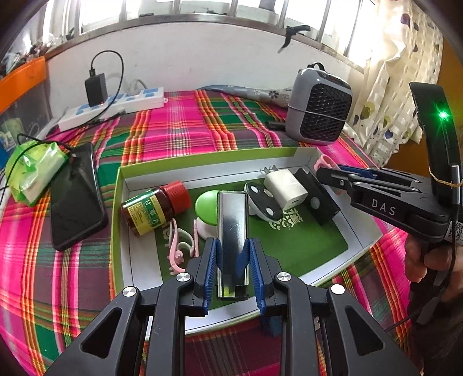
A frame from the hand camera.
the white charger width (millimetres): 46
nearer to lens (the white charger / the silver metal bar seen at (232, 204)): silver metal bar
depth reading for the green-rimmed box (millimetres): 154
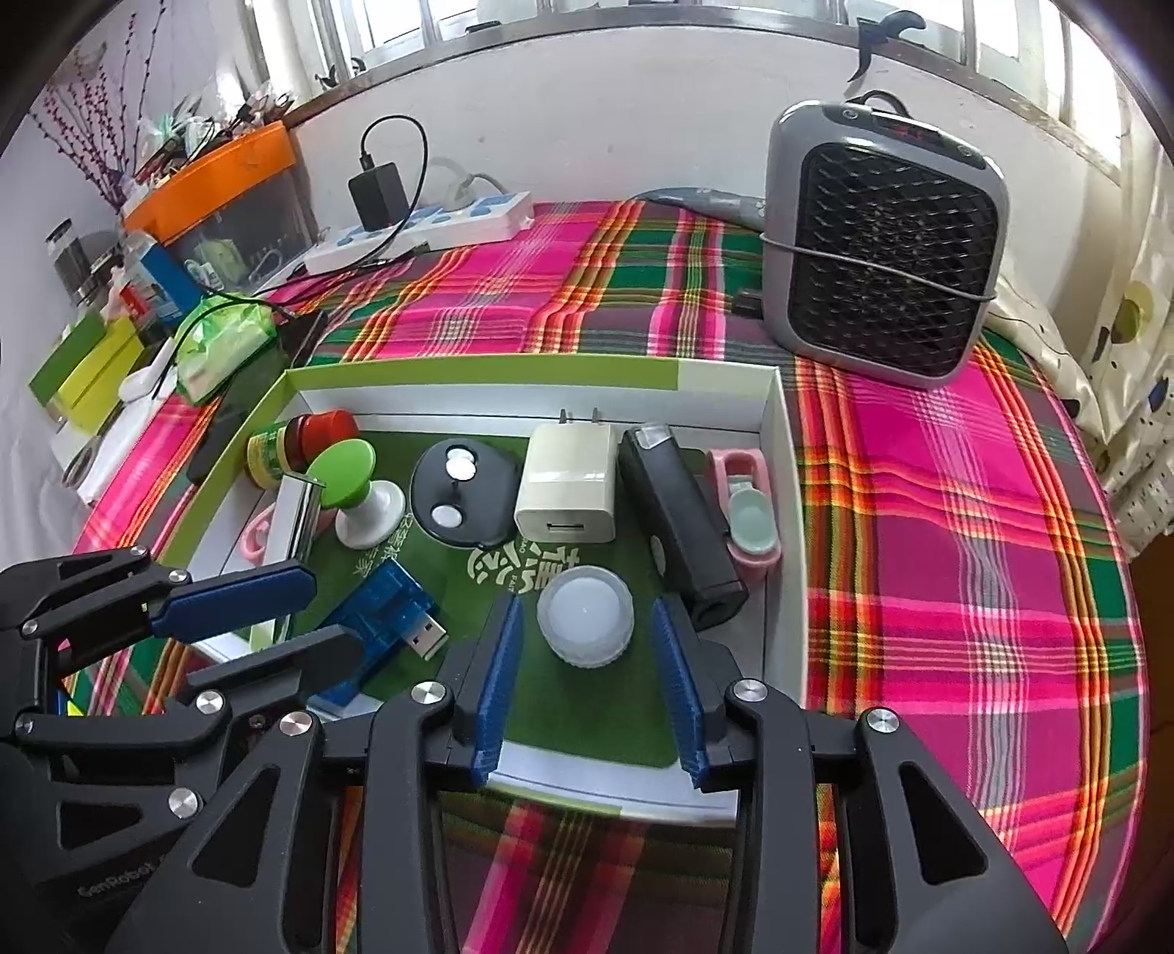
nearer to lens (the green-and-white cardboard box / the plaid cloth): plaid cloth
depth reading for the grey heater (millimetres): 125
